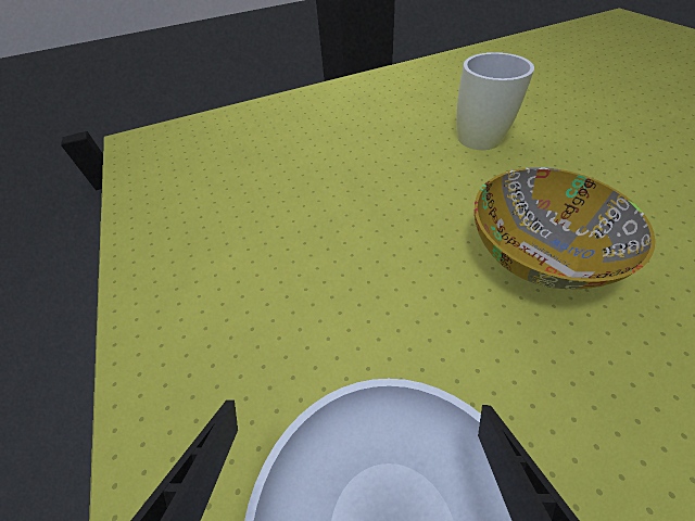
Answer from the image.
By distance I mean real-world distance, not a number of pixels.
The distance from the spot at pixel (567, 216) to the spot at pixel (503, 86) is 15 cm.
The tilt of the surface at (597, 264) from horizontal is 47 degrees.
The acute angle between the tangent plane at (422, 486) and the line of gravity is 90 degrees.
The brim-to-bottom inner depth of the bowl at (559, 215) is 4 cm.
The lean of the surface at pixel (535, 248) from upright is 90 degrees.
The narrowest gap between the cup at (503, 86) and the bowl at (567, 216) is 10 cm.
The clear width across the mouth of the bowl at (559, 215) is 12 cm.
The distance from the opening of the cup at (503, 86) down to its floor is 8 cm.
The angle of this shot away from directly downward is 40 degrees.
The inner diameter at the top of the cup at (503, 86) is 6 cm.
